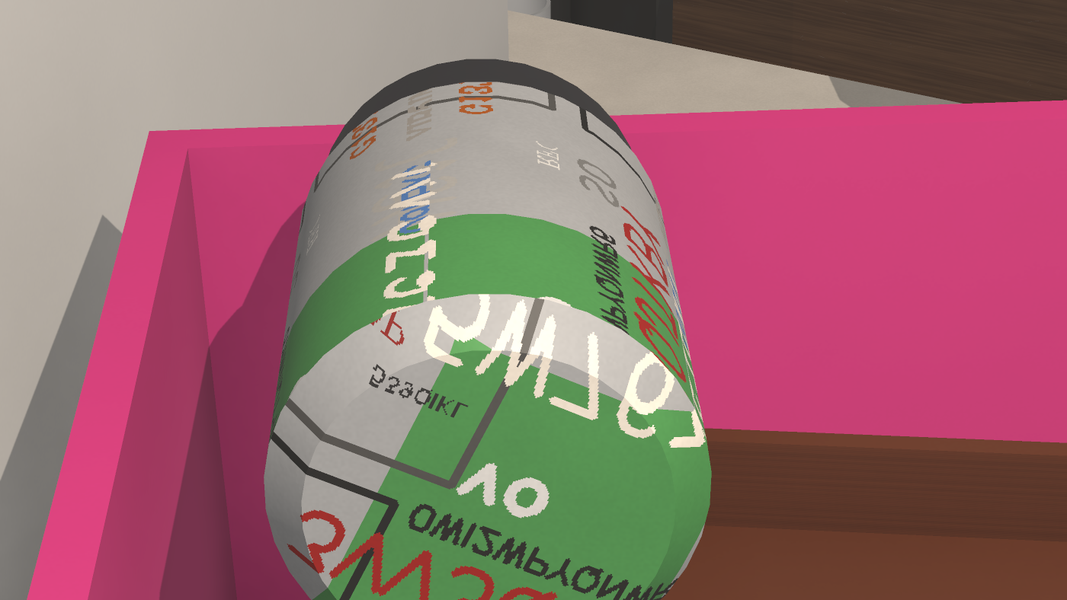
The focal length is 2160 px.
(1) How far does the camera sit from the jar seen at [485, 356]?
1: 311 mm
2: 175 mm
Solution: 1
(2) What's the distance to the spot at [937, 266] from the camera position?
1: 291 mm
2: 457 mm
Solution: 2
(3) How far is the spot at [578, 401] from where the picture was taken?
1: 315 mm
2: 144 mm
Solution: 1
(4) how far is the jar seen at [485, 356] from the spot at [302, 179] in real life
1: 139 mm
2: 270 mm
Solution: 1
